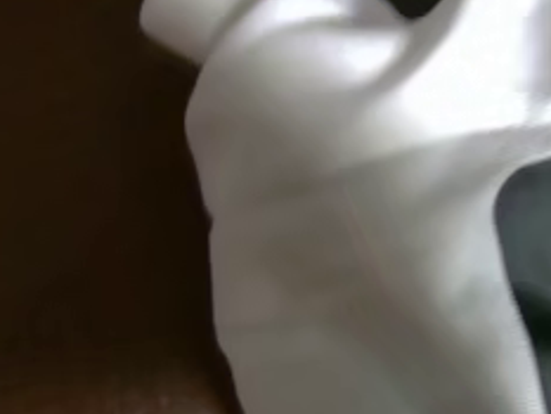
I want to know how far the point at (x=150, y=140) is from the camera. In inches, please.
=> 5.9 in.
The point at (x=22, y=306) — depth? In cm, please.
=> 14.2 cm.
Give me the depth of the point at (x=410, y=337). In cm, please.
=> 10.7 cm.
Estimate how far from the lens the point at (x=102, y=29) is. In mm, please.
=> 150 mm.
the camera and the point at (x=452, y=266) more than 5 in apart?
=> No.
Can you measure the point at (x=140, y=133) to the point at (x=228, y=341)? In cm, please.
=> 4.5 cm.
